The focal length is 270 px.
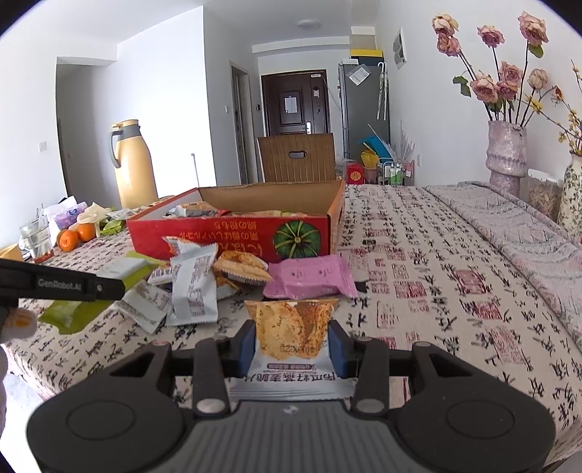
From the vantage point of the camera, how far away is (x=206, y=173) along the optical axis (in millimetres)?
2835

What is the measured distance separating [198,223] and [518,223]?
1.953 feet

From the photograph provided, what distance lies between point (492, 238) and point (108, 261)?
0.665 m

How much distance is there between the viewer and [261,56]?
378.6cm

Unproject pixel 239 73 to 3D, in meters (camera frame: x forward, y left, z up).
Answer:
(3.280, 0.783, 2.838)

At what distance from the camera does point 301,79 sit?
3.998m

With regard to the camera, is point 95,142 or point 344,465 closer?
point 344,465

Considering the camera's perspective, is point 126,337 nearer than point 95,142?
Yes

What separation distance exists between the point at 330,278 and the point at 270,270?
7.0cm

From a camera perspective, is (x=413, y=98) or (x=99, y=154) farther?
(x=99, y=154)

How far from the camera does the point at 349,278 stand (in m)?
0.290

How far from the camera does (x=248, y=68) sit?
3546mm

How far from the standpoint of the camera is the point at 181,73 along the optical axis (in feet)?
7.532

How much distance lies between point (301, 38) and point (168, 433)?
16.403 ft

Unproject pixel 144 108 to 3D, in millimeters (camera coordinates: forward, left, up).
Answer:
(2513, 1762, 1846)

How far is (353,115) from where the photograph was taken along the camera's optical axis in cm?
272.6

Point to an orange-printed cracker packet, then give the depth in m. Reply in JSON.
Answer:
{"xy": [291, 327], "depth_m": 0.132}

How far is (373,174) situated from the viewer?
2.197m
